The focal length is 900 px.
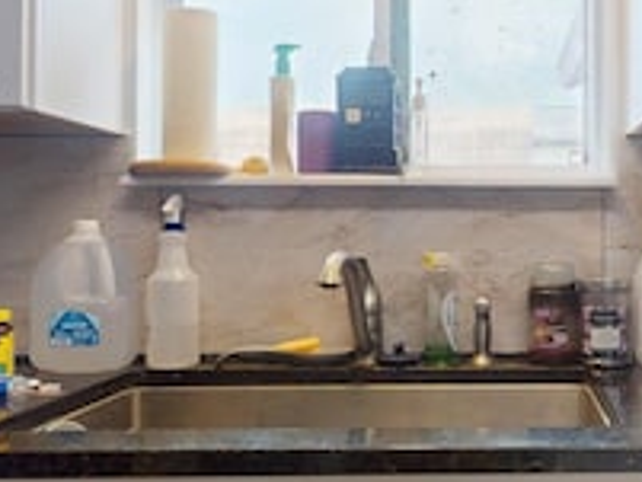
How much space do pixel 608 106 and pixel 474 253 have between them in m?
0.39

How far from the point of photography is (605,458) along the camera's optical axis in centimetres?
97

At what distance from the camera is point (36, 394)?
1.48 m

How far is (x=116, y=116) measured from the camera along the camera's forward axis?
179 centimetres

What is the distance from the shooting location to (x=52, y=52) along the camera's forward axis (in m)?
1.53

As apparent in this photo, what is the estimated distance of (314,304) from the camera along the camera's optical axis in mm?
1757

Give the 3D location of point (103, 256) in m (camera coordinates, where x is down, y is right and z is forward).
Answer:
(0.03, -0.35, 1.67)

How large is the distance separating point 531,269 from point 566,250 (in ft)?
0.25

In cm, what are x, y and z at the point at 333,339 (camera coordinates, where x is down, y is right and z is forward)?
(19, 4, 175)

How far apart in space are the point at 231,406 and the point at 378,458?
0.65 metres

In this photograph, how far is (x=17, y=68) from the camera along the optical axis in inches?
57.3

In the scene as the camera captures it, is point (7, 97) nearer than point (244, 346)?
Yes

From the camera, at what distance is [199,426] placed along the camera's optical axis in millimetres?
1658

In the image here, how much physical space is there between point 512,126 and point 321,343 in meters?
0.57

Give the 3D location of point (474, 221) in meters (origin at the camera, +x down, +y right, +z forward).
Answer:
(-0.04, 0.30, 1.70)

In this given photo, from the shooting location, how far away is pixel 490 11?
1.79 metres

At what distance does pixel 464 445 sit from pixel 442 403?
0.56m

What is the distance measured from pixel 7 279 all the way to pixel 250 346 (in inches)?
18.1

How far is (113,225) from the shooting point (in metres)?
1.82
